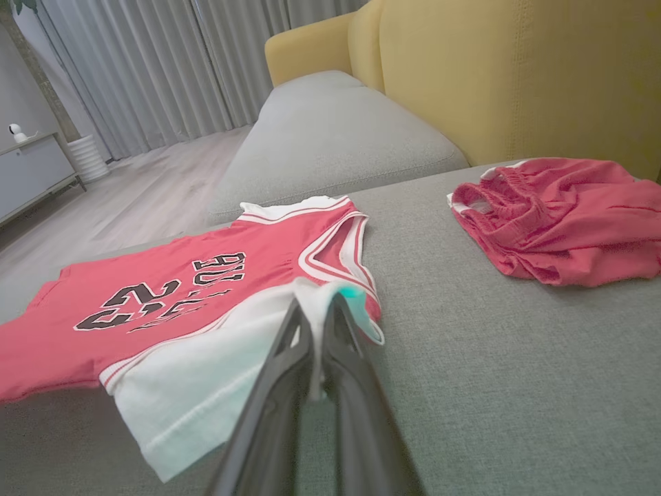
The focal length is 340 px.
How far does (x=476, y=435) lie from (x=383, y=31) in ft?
5.054

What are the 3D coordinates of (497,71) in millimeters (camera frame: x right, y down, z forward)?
(269, -285, 577)

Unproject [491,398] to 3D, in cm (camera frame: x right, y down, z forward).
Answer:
(9.7, 9.1, 20.1)

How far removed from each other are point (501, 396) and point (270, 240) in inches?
10.62

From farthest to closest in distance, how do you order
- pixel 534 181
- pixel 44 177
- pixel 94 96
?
pixel 94 96
pixel 44 177
pixel 534 181

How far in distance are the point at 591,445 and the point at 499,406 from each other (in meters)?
0.046

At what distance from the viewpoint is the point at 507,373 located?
0.693 feet

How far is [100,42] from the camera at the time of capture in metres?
3.166

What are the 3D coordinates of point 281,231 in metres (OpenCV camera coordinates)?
(-0.058, -0.019, 0.399)

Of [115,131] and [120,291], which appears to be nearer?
[120,291]

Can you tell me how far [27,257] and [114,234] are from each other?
0.531 meters

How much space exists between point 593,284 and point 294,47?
9.165 ft

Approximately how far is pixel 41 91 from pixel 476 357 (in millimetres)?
3792

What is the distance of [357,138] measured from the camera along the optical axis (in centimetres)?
77.8

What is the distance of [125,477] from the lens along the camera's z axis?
7.78 inches

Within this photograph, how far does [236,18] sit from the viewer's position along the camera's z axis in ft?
10.397

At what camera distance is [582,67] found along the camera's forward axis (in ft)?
1.719

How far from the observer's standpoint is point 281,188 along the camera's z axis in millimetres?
678

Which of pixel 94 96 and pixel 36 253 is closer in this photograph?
pixel 36 253

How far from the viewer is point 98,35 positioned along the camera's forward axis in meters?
3.140

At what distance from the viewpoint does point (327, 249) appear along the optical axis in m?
0.345

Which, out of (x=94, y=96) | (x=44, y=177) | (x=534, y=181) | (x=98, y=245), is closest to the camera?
(x=534, y=181)

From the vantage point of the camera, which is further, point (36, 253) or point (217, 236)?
point (36, 253)
